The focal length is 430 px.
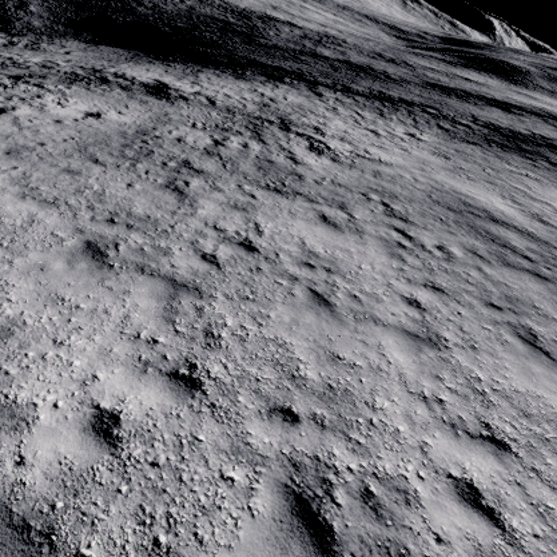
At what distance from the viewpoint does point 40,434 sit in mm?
4685

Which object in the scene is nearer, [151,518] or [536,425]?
[151,518]

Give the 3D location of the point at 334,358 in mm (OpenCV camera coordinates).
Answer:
(883, 1206, 6466)

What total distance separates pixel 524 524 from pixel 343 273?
542 centimetres

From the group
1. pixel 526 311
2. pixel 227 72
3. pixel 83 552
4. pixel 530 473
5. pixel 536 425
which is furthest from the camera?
pixel 227 72

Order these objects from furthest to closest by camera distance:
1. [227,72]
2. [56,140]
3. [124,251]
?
[227,72]
[56,140]
[124,251]

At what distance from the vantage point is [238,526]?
13.6ft

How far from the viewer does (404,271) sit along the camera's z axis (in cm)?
952

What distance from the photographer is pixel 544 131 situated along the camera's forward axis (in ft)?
113

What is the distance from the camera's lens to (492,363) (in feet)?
23.0

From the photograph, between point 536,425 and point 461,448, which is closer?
point 461,448

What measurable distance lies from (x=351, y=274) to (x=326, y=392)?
3649 millimetres

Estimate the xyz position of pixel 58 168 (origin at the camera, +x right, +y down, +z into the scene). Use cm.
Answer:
(-539, -275, 1129)

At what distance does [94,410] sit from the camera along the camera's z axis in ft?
16.5

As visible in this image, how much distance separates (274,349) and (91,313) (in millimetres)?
2660

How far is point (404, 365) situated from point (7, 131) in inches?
518

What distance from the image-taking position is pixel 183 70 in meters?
36.9

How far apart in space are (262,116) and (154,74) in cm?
1423

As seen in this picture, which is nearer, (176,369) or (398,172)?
(176,369)

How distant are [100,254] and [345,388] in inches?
194

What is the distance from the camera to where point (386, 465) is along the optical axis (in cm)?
494

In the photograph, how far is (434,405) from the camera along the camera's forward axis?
19.4 ft

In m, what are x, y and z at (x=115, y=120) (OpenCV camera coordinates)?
(-6.12, -6.08, 17.08)
